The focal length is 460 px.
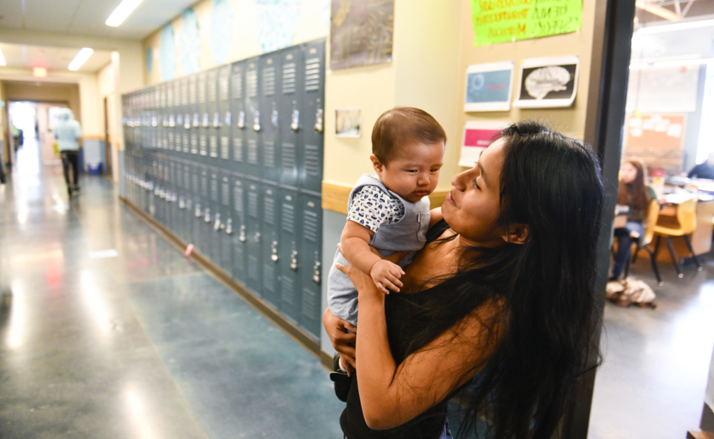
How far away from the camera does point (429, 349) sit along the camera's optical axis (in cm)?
88

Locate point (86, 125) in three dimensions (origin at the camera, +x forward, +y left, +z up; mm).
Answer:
(13508, 7961, 2763)

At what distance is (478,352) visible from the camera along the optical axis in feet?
2.79

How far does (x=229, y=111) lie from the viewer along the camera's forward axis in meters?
4.13

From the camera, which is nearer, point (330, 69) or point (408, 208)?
point (408, 208)

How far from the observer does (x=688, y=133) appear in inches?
343

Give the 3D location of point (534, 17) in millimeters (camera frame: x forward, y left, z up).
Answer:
(1871, -724, 824)

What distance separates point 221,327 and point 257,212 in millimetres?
961

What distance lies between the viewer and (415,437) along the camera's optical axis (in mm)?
1096

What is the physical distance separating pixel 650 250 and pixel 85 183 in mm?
11966

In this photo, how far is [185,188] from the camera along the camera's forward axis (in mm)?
5465

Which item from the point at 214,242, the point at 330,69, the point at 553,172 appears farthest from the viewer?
the point at 214,242

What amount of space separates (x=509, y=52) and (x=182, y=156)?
4.50m

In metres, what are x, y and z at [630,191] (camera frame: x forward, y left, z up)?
(4.43, -2.65, 0.27)

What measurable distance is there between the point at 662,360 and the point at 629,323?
0.62 m

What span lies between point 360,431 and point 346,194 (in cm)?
157

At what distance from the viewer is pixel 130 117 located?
7715 millimetres

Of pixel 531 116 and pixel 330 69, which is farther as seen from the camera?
pixel 330 69

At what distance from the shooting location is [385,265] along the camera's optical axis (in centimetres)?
99

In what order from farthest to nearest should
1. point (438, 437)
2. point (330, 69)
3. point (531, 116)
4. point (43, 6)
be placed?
point (43, 6) → point (330, 69) → point (531, 116) → point (438, 437)

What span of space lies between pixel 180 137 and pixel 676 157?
888 centimetres

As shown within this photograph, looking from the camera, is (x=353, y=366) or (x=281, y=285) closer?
(x=353, y=366)

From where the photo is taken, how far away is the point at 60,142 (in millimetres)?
9367
